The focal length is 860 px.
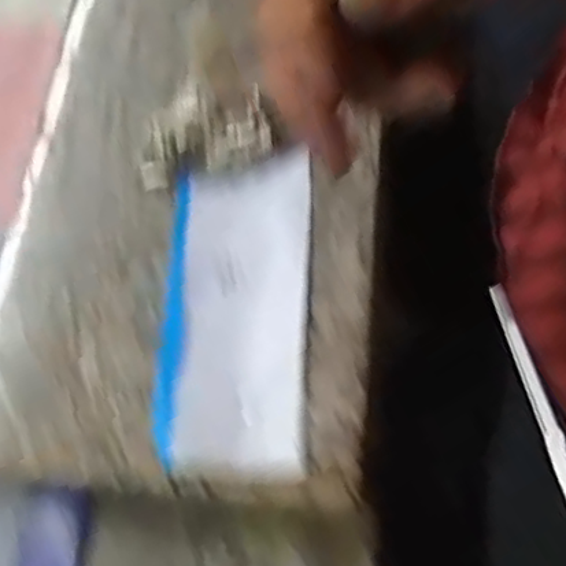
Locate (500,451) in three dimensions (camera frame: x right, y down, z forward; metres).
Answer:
(0.112, 0.087, 0.438)

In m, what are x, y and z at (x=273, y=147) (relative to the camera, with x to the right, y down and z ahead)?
(-0.003, -0.050, 0.324)

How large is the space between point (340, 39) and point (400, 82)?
0.154ft

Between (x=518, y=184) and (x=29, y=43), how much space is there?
0.845ft

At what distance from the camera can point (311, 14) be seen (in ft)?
0.729

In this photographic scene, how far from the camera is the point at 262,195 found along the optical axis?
12.58 inches

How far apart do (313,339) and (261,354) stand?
0.019 meters

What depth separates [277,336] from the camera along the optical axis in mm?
301

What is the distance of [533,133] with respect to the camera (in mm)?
474

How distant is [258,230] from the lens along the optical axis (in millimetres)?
316

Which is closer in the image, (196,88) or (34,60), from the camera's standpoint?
(196,88)

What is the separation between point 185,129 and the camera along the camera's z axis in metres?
0.322

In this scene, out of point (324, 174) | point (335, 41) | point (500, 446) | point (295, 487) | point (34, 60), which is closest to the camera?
point (335, 41)

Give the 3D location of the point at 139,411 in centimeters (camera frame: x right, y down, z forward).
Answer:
(-4.7, 4.3, 28.5)

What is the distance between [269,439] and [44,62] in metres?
0.198

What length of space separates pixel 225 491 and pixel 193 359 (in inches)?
1.82

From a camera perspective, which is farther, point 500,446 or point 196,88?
point 500,446

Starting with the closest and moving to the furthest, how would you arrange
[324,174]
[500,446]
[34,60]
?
[324,174], [34,60], [500,446]

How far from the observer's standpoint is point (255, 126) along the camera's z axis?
0.323m

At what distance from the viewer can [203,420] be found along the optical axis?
0.934 feet

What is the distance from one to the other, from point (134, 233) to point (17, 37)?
12.0 cm

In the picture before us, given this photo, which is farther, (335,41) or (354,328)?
(354,328)

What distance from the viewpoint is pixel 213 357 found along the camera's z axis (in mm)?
295
